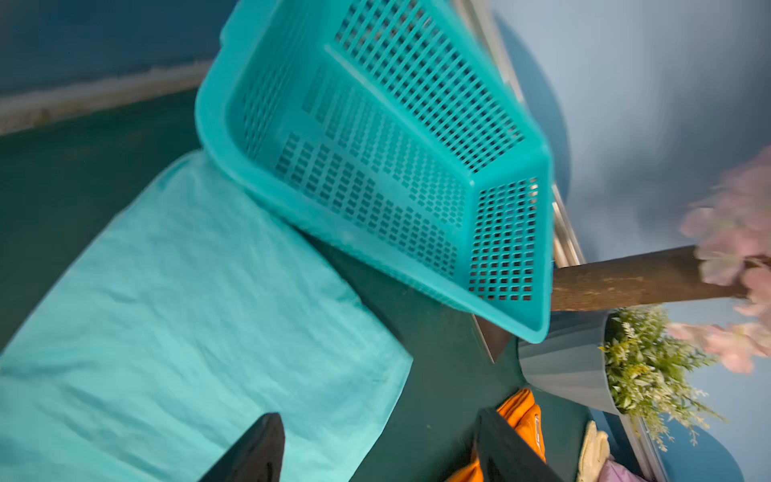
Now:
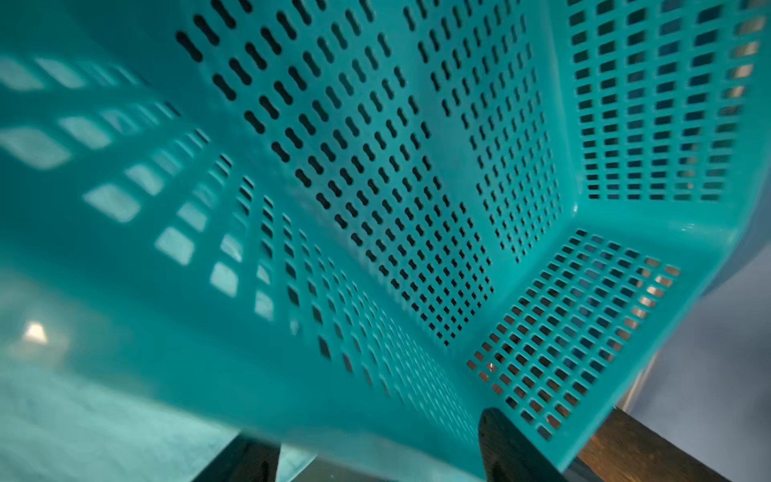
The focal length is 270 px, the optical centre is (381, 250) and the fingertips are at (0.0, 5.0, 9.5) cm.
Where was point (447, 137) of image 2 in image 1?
[381, 180]
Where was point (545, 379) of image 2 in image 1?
[511, 272]
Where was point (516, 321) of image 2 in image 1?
[479, 256]
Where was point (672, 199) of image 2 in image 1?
[507, 150]
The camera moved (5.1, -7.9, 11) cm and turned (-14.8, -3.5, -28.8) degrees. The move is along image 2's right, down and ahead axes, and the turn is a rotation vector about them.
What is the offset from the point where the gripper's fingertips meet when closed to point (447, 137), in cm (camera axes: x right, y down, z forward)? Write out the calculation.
In image 1: (381, 180)
Lens distortion: small, but non-square pixels can throw off triangulation
Depth ≈ 16.7 cm
Right of the camera ≈ 4.0 cm
Down from the camera ≈ -6.6 cm
From the fingertips = (right, down, depth) − fingertips = (4.0, -6.6, 16.7) − (0.0, 5.0, 9.5) = (4.0, -11.6, 7.2) cm
Is that point where the fingertips would close? no
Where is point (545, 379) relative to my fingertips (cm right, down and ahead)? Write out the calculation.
In image 1: (511, 272)
Lens distortion: small
Without the rotation = (511, 272) rotated by (14.8, 3.5, 28.8) degrees = (519, 270)
Parallax in y = 270 − 379 = -109 px
Pixels from centre = 270 − 250 = 20 px
Depth = (focal length × move down − pixels from centre × move ahead) ÷ parallax = (270 × (-7.9) − 20 × 11) ÷ (-109) = (-2133 − 220) ÷ (-109) = -2353 ÷ (-109) = 21.6 cm
Right of the camera ≈ 13.2 cm
Down from the camera ≈ 9.6 cm
From the fingertips = (right, down, depth) − fingertips = (13.2, 9.6, 21.6) − (0.0, 5.0, 9.5) = (13.2, 4.6, 12.1) cm
Is that point where the fingertips would close? no
